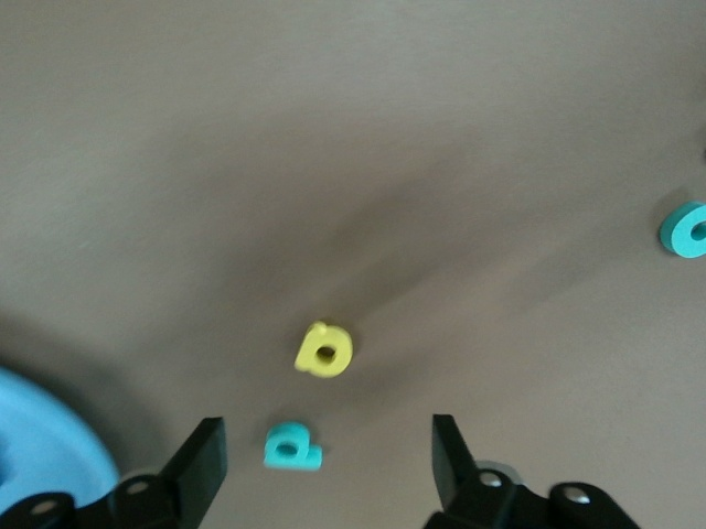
**Question:** How far forward must the end effector still travel before its fingertips come level with the blue plate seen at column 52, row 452? In cm, please. Round it.
**Answer:** 6

**Question:** Quick one: is the blue plate leftward of the tool tip? Write 1 for yes and 0 for no.
**Answer:** 1

**Question:** How much do I need to move up or down, in my own frame, to center the gripper on the blue plate? In cm, please. Round it. Use signs: + is down.
**Answer:** 4

